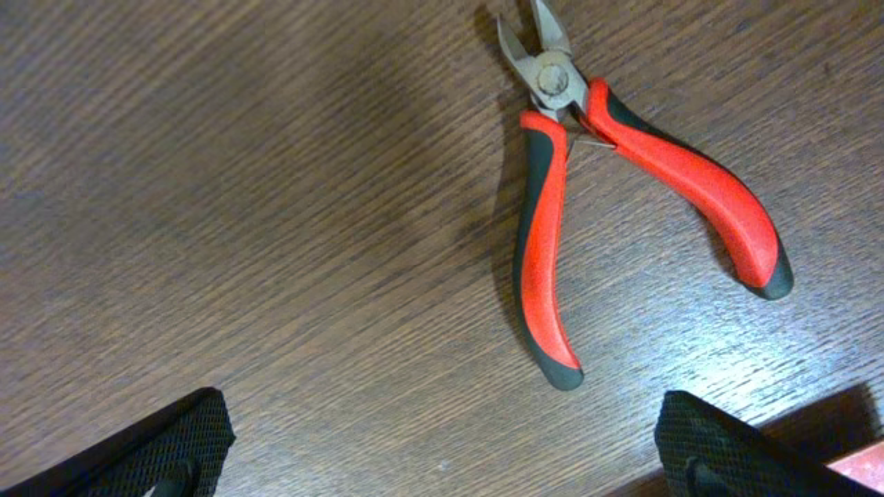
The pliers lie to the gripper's right.
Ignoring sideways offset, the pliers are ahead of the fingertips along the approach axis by 4.8 cm.
